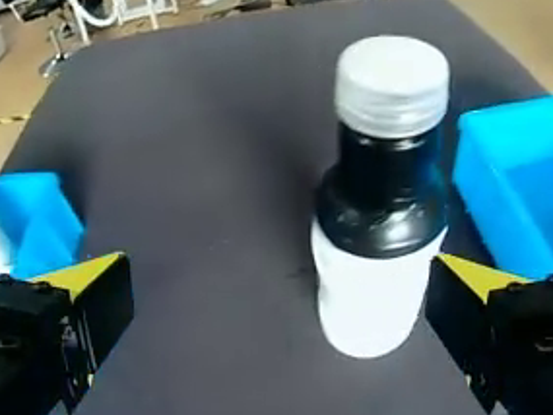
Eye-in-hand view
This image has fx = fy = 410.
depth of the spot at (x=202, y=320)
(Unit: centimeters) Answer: 29.3
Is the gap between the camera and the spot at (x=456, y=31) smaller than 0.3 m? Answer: No
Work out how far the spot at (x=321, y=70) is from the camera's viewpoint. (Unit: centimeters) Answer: 49.3
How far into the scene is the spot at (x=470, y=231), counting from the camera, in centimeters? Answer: 30.9
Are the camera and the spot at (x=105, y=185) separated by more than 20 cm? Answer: Yes
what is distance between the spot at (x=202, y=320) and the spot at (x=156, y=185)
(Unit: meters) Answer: 0.157
